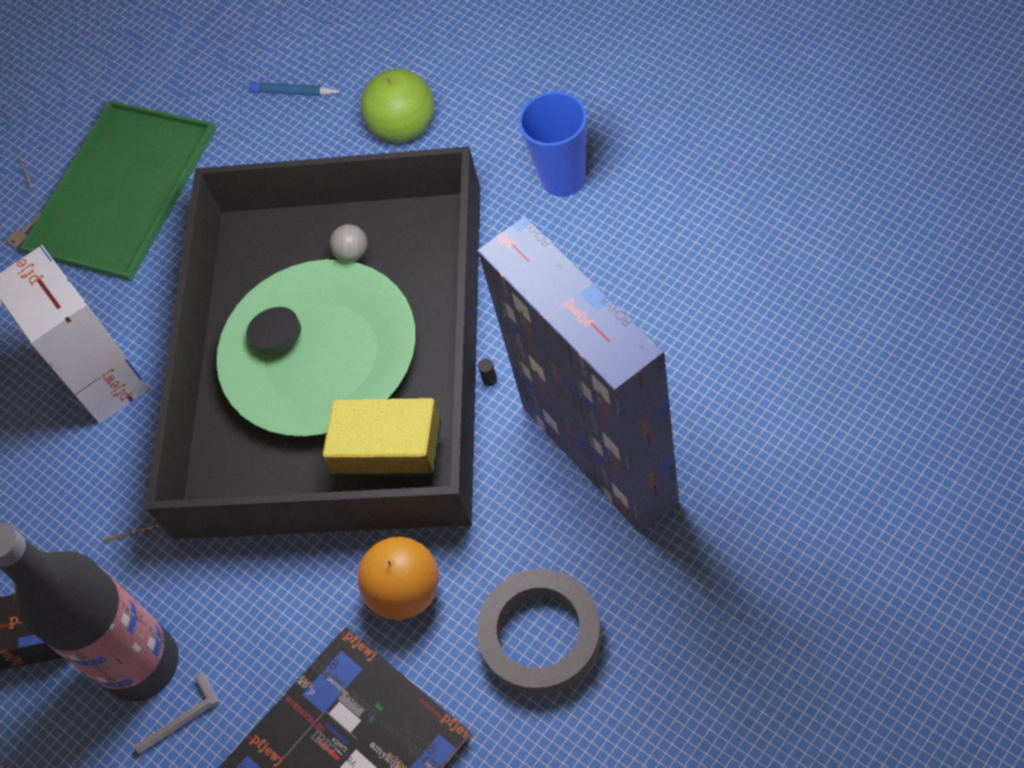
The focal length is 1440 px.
[request] How broad is the sponge near x=382, y=438? Use m. Answer in JSON.
[reply] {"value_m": 0.07}
[request] how big is the sponge near x=382, y=438 lengthwise
Use m. Answer in JSON.
[reply] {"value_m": 0.11}
[request] width check, the cap near x=273, y=330 vs 0.1 metres: is it wider
Answer in JSON.
[reply] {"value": false}
[request] Looking at this photo, is the tray or the box near x=584, y=372 farther from where the picture was taken? Answer in JSON.
[reply] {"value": "tray"}
